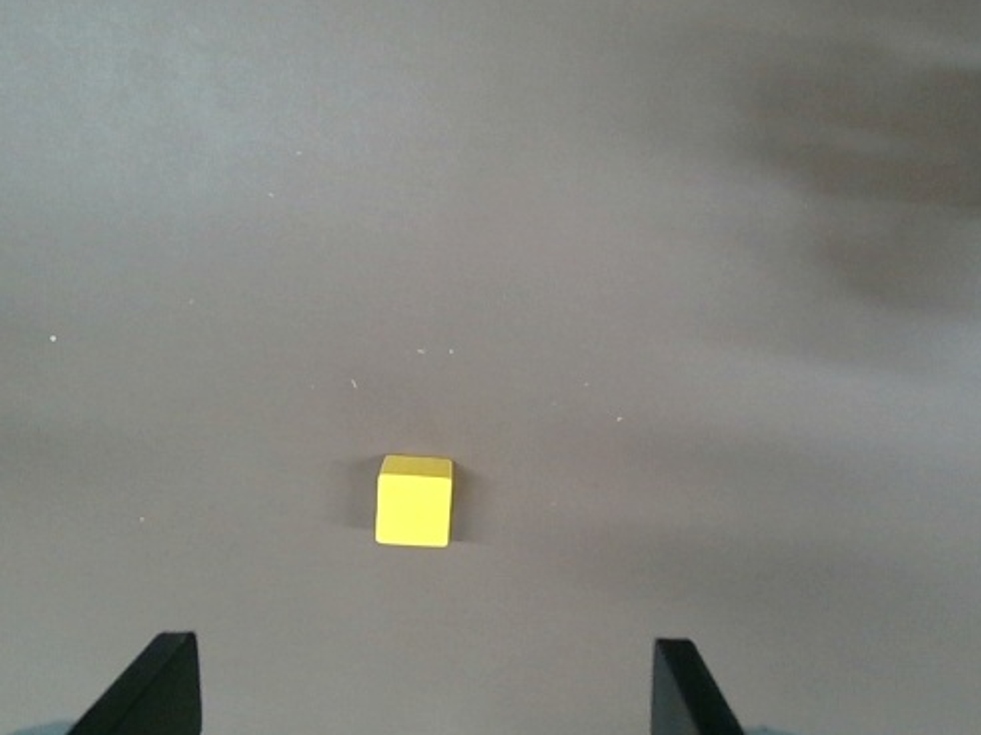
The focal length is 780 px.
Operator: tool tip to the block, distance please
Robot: 36.2 centimeters
